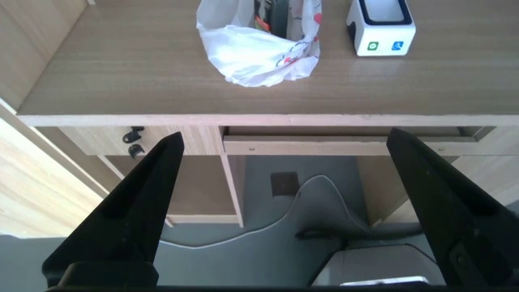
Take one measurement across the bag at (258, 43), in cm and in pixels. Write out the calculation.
True span ≈ 20.1 cm
Edges: (203, 43), (319, 43)
Apparent span = 319 − 203 = 116 px
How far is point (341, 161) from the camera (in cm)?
117.4
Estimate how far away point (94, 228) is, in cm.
7.7
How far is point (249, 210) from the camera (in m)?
1.057
